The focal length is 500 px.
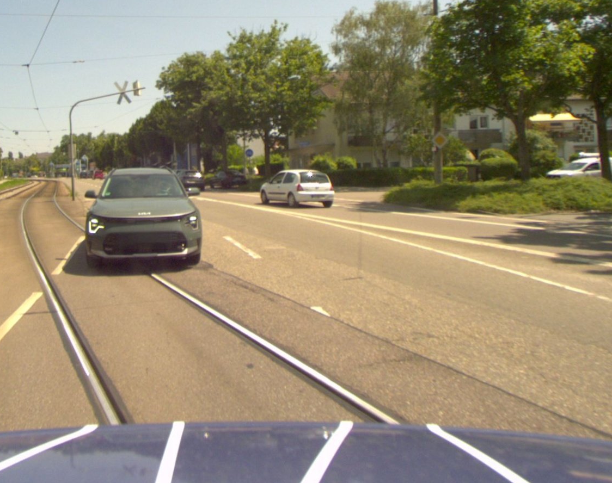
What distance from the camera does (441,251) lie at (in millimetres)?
10140

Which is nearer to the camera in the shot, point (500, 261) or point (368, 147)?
point (500, 261)

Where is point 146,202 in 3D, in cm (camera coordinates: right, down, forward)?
(-304, -70, 895)

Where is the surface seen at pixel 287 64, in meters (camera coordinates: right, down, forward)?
(-1.52, -12.97, 35.95)

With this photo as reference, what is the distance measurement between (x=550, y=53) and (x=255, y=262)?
15897 mm

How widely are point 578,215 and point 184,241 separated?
13285 mm

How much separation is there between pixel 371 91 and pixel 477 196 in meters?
19.5

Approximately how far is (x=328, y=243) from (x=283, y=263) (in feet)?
7.47

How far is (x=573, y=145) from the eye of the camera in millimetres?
49417

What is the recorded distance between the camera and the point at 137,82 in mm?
24342

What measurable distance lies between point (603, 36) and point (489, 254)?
1847 centimetres

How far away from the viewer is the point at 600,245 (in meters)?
11.7

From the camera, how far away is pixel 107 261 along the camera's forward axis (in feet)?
21.7

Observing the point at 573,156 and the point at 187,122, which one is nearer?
the point at 573,156

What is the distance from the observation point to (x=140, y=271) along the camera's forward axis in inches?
305

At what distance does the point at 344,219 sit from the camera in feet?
52.4

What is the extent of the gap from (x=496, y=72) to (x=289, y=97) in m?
15.6

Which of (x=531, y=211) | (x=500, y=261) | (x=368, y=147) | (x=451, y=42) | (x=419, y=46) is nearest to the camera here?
(x=500, y=261)

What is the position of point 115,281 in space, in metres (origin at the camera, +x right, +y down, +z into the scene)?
(-2.85, 0.62, 7.04)

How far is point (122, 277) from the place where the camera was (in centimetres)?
730

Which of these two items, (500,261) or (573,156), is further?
(573,156)

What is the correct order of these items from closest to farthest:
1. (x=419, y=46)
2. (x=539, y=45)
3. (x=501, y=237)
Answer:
(x=501, y=237), (x=539, y=45), (x=419, y=46)

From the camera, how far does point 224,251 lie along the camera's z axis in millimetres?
9934
